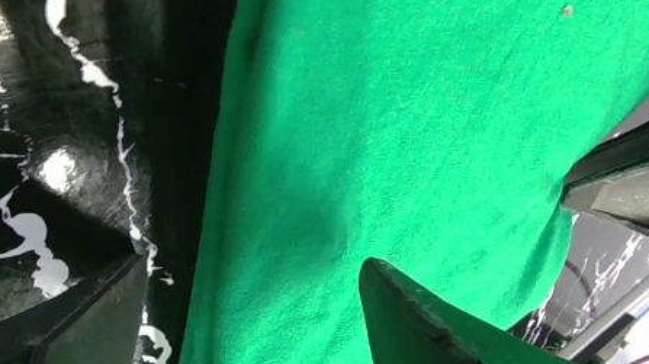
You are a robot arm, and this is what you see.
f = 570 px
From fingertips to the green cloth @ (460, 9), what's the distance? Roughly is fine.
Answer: 8cm.
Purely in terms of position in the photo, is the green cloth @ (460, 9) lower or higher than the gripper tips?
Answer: Higher.
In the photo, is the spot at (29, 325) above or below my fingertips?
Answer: Below.
